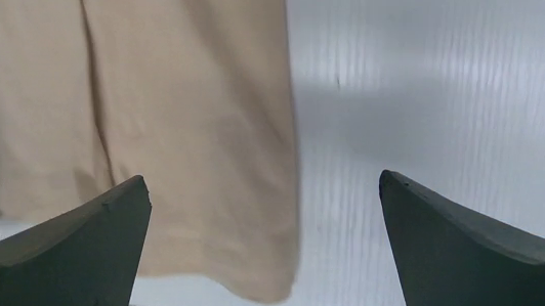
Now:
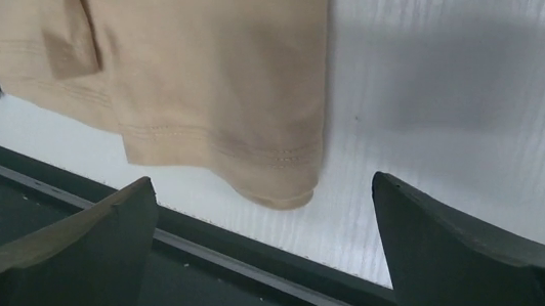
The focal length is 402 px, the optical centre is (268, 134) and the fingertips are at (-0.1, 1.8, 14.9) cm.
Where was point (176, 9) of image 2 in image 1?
[181, 152]
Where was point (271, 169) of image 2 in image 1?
[258, 271]
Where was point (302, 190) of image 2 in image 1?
[283, 289]
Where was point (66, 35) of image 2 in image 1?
[91, 171]
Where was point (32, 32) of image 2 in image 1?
[65, 172]
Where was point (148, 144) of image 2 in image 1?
[153, 258]
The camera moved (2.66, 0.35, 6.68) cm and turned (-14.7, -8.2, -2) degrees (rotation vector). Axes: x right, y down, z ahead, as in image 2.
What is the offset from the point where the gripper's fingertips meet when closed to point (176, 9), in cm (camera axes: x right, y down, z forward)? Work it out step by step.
Same point in image 1: (181, 152)
Lens distortion: small
Without the rotation = (181, 152) rotated by (14.7, 8.2, 2) degrees = (240, 46)
Disparity in x = 240 - 176 = 64 px
Pixels from centre = 240 - 268 = -28 px
Depth = (focal length · move right - pixels from centre · move ahead) / disparity = (402 · 2.66 - (-28) · 6.68) / 64 = (1069.32 - (-187.04)) / 64 = 1256.36 / 64 = 19.6 cm
Right of the camera = (x - centre x) · depth / focal length = (176 - 268) · 19.6 / 402 = -4.5 cm
Down from the camera = (y - centre y) · depth / focal length = (9 - 134) · 19.6 / 402 = -6.1 cm
Offset = (right, down, depth) - fingertips = (-4.5, -6.1, 19.6) - (-0.1, 1.8, 14.9) = (-4.4, -7.9, 4.7) cm
Would the fingertips close on that exact spot? no
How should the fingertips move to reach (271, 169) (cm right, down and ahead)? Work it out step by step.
Same point in image 1: (258, 271)
Lens distortion: small
Without the rotation = (258, 271) rotated by (14.7, 8.2, 2) degrees = (312, 164)
Disparity in x = 312 - 271 = 41 px
Pixels from centre = 312 - 268 = 44 px
Depth = (focal length · move right - pixels from centre · move ahead) / disparity = (402 · 2.66 - 44 · 6.68) / 41 = (1069.32 - 293.92) / 41 = 775.4 / 41 = 18.9 cm
Right of the camera = (x - centre x) · depth / focal length = (271 - 268) · 18.9 / 402 = 0.1 cm
Down from the camera = (y - centre y) · depth / focal length = (169 - 134) · 18.9 / 402 = 1.6 cm
Offset = (right, down, depth) - fingertips = (0.1, 1.6, 18.9) - (-0.1, 1.8, 14.9) = (0.2, -0.2, 4.0) cm
Would the fingertips close on that exact spot? no
